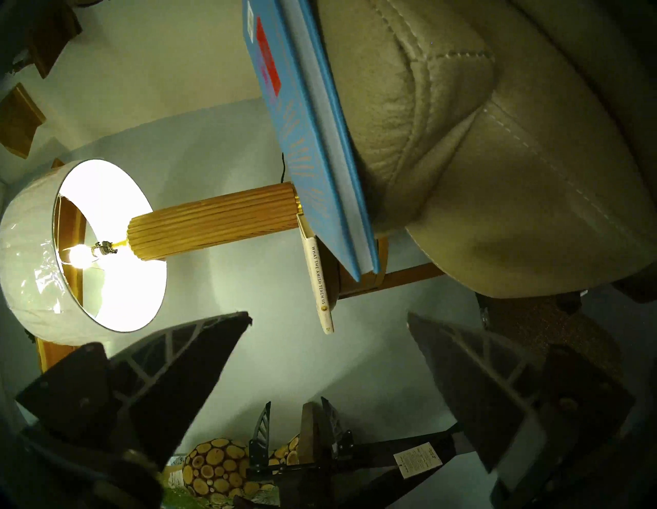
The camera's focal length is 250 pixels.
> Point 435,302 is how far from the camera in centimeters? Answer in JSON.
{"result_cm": 95.1}
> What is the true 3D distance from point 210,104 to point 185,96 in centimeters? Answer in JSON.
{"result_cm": 12.5}
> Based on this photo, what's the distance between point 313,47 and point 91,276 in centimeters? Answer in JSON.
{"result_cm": 128.5}
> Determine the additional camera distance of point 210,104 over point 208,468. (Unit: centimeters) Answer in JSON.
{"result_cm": 60.3}
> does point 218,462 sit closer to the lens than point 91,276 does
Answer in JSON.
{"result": true}
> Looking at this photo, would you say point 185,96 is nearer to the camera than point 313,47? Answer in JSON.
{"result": false}
